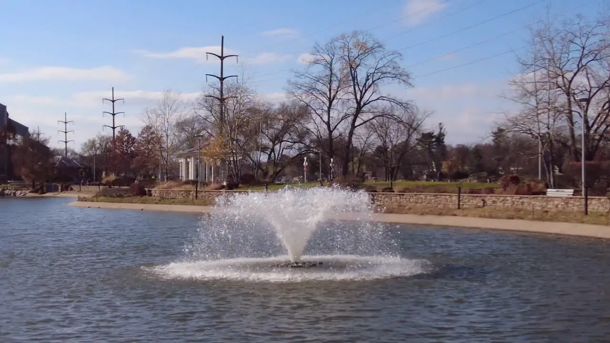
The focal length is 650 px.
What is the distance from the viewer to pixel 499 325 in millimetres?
11445

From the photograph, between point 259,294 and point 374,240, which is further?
point 374,240

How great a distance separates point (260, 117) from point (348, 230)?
44.4 meters

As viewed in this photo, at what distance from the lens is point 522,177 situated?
172 feet

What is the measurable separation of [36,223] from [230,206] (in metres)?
21.7

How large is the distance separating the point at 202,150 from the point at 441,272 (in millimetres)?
54635

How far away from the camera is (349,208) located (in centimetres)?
1827

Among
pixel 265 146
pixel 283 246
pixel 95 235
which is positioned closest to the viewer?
pixel 283 246

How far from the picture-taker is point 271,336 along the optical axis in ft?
35.4

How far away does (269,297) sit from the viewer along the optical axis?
1391 cm

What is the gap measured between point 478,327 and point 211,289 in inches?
248

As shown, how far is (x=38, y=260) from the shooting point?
2027cm

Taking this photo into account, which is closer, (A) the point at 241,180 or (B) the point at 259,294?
(B) the point at 259,294

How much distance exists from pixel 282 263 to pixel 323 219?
66.5 inches

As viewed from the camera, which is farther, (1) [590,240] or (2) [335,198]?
(1) [590,240]

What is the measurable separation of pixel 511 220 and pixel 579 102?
10.2m

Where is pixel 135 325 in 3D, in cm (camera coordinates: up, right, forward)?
(-277, -305, 1160)

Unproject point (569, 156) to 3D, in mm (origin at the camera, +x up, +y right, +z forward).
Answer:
(1053, 18568, 45281)

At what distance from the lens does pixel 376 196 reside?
4128 centimetres

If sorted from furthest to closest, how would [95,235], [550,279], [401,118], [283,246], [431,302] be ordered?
[401,118] → [95,235] → [283,246] → [550,279] → [431,302]

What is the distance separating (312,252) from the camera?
2130cm

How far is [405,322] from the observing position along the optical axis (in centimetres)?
1158

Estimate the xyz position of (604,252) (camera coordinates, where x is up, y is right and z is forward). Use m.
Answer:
(-2.69, 9.92, 21.39)
